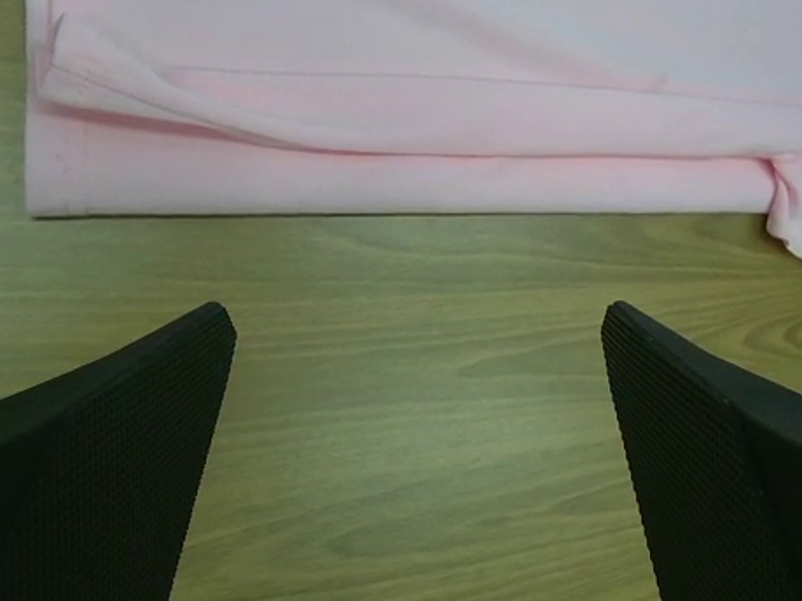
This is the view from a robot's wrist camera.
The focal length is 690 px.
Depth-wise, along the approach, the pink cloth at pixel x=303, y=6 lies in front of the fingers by 17.9 cm.
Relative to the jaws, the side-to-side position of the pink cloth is 5.3 cm to the left.
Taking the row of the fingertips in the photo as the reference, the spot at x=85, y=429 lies below it.
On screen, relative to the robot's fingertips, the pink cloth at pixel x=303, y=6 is higher.
